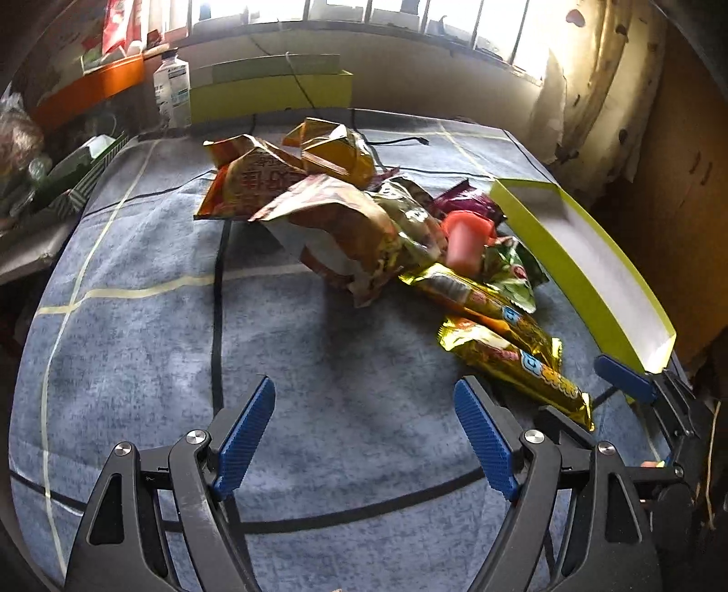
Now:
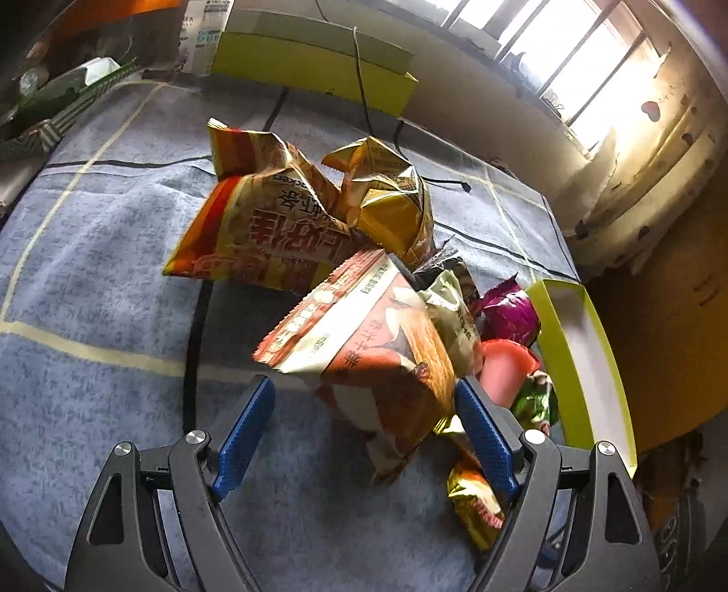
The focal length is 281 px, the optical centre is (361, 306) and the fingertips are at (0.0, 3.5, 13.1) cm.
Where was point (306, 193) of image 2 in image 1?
[271, 156]
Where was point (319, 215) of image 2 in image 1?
[281, 165]
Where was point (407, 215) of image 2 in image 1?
[343, 152]
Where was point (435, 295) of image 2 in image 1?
[378, 193]
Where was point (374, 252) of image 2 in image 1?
[321, 174]
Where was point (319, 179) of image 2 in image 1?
[285, 155]
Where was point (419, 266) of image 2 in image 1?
[369, 186]
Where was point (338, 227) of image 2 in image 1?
[297, 170]
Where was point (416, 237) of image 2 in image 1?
[356, 166]
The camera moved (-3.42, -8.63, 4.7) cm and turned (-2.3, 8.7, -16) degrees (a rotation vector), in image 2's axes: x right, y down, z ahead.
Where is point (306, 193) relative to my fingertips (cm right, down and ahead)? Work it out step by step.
Same point in image 1: (271, 156)
Lens distortion: too large to triangulate
Depth ≈ 12.1 cm
Right of the camera ≈ -2.6 cm
Down from the camera ≈ -5.2 cm
From the fingertips = (right, down, depth) - fingertips = (-2.6, -5.2, 12.1) - (0.0, 3.5, 13.1) = (-2.6, -8.7, -1.0) cm
Between the fingers? no
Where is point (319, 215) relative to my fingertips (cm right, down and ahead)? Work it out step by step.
Same point in image 1: (281, 165)
Lens distortion: too large to triangulate
Depth ≈ 12.5 cm
Right of the camera ≈ -2.0 cm
Down from the camera ≈ -4.2 cm
From the fingertips = (right, down, depth) - fingertips = (-2.0, -4.2, 12.5) - (0.0, 3.5, 13.1) = (-2.0, -7.7, -0.6) cm
Between the fingers? no
